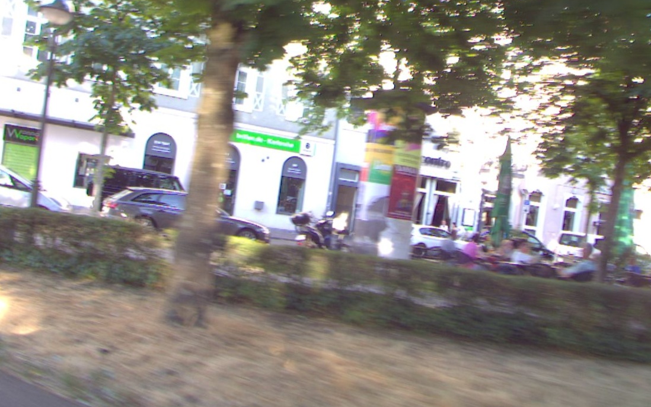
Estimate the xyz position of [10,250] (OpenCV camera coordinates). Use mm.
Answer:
(-4288, 627, 8225)

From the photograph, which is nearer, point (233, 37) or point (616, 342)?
point (233, 37)

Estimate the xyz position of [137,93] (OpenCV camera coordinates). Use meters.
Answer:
(-4.74, -2.69, 15.08)

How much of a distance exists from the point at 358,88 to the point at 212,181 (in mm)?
4288

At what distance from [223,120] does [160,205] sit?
11.9m

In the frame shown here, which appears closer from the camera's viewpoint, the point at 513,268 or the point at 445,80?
the point at 445,80

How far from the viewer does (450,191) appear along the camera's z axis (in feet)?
108

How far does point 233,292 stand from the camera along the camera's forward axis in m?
7.14

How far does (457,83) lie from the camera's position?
7.86 metres

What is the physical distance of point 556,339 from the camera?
255 inches

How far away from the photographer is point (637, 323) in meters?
6.76

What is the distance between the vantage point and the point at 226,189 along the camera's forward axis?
525cm

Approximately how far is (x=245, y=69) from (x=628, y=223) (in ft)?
52.2

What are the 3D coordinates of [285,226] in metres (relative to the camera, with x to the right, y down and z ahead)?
(-1.88, 1.06, 28.29)

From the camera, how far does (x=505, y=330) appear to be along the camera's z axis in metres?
6.50

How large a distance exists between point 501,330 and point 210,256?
339cm

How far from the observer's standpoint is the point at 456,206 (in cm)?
3221

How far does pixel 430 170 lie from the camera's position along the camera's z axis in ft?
102

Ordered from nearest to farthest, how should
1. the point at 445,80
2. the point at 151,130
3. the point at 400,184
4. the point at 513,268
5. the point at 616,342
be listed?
the point at 616,342 < the point at 445,80 < the point at 513,268 < the point at 400,184 < the point at 151,130

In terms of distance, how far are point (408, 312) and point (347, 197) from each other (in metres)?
25.1

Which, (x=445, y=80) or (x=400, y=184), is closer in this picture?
(x=445, y=80)

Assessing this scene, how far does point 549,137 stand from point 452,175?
20.4 meters

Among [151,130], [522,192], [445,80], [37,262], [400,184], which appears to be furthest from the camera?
[522,192]
